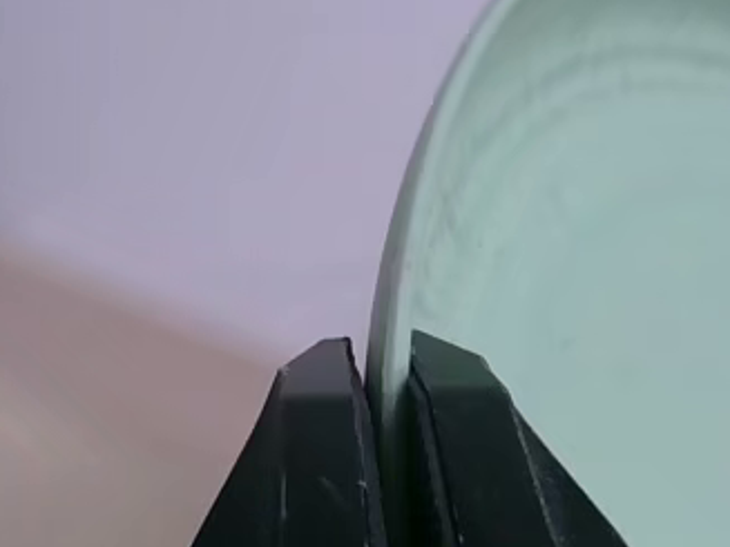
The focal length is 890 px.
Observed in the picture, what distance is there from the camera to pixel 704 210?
157 millimetres

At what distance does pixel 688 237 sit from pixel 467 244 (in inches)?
1.95

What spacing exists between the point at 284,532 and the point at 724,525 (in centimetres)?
9.8

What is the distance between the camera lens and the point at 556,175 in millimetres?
139

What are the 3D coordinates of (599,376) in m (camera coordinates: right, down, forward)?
(0.034, 0.015, 0.134)

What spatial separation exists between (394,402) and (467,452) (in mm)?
11

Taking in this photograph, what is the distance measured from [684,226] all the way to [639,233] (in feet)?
0.038

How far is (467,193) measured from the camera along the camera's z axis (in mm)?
125

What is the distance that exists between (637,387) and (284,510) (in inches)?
3.35

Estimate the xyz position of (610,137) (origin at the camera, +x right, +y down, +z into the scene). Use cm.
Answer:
(4.0, -2.2, 14.8)

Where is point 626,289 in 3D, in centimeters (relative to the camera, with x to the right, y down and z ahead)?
(4.0, 0.3, 14.2)

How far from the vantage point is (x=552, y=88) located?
140mm

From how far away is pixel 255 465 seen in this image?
0.071 meters

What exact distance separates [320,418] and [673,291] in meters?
0.090

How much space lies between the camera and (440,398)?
0.078 meters

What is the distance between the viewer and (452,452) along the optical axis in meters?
0.073

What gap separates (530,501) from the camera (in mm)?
69

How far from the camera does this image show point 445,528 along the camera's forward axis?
0.068 m
